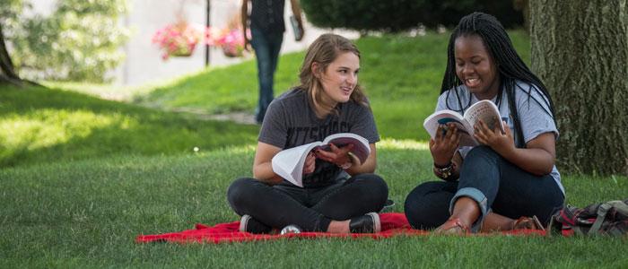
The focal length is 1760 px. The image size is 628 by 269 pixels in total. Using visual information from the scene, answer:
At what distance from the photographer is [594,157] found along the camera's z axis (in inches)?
440

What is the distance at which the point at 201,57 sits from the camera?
42.0 meters

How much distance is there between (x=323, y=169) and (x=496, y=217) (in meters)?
0.96

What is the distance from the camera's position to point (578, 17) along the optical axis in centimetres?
1103

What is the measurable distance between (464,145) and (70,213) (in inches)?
98.7

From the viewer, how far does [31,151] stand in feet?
50.9

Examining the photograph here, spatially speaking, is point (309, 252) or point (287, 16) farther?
point (287, 16)

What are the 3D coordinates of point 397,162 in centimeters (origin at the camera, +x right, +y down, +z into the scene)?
(62, 21, 1310)

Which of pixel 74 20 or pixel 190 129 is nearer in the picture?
pixel 190 129

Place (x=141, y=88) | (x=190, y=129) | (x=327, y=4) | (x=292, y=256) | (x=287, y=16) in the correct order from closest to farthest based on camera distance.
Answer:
(x=292, y=256) → (x=190, y=129) → (x=327, y=4) → (x=141, y=88) → (x=287, y=16)

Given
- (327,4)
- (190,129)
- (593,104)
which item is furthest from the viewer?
(327,4)

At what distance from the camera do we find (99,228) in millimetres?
8237

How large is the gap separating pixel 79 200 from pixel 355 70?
2.54 m

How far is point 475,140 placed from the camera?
23.9 ft

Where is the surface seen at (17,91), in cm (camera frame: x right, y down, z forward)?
(-313, -46, 1860)

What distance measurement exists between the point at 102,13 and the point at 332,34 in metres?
28.6

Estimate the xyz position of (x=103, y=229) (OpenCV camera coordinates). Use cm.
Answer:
(-97, 44, 815)

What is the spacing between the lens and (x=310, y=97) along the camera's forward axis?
8135 millimetres

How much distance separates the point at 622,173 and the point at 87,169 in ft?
13.3

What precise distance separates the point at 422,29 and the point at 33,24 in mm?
6030

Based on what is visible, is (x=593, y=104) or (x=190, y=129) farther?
(x=190, y=129)

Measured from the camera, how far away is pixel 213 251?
6774 millimetres

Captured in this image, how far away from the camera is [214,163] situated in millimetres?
13129
